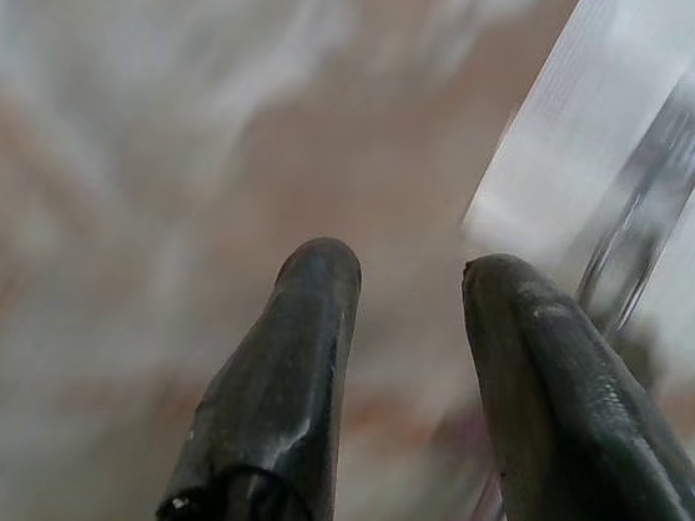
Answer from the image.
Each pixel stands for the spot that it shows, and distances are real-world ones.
distance between point (76, 121) and point (307, 378): 3.6 inches
measured distance point (489, 380) to point (231, 178): 3.0 inches
closest between point (76, 121) and point (489, 380): point (489, 380)
camera depth of point (231, 178): 4.8 inches
distance camera to point (311, 18): 4.4 inches
farther from viewpoint point (242, 59) vs point (539, 367): point (242, 59)
